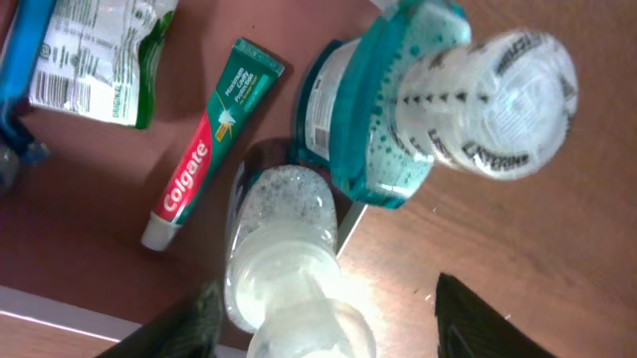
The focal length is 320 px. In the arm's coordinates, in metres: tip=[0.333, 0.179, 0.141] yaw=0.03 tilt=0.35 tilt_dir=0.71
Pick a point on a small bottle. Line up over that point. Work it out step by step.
Small bottle: at (284, 197)
Spot straight below the gripper: (296, 258)
Gap right in the image ≈ 0.000 m
Gap up in the image ≈ 0.015 m
Image right, in the arm's axes = (cos(yaw), sin(yaw)) = (cos(0.03), sin(0.03)) = (1.000, 0.030)
Image up, in the arm's axes = (-sin(yaw), cos(yaw)) = (-0.030, 1.000)
Move = gap right × image right + gap up × image up = 0.000 × (1.000, 0.030) + 0.015 × (-0.030, 1.000) = (0.000, 0.015) m
New position = tip + move = (0.333, 0.179) + (0.000, 0.015) = (0.333, 0.194) m
Distance to move = √(0.000² + 0.015²) = 0.015 m
Already lined up (within 0.02 m)? 0.015 < 0.02, so yes
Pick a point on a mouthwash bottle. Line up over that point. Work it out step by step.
Mouthwash bottle: at (345, 139)
Spot straight below the gripper: (296, 258)
Gap right in the image ≈ 0.018 m
Gap up in the image ≈ 0.042 m
Image right, in the arm's axes = (cos(yaw), sin(yaw)) = (cos(0.03), sin(0.03)) = (1.000, 0.030)
Image up, in the arm's axes = (-sin(yaw), cos(yaw)) = (-0.030, 1.000)
Move = gap right × image right + gap up × image up = 0.018 × (1.000, 0.030) + 0.042 × (-0.030, 1.000) = (0.017, 0.043) m
New position = tip + move = (0.333, 0.179) + (0.017, 0.043) = (0.350, 0.222) m
Distance to move = √(0.017² + 0.043²) = 0.046 m
Already lined up (within 0.02 m)? 0.046 ≥ 0.02, so no
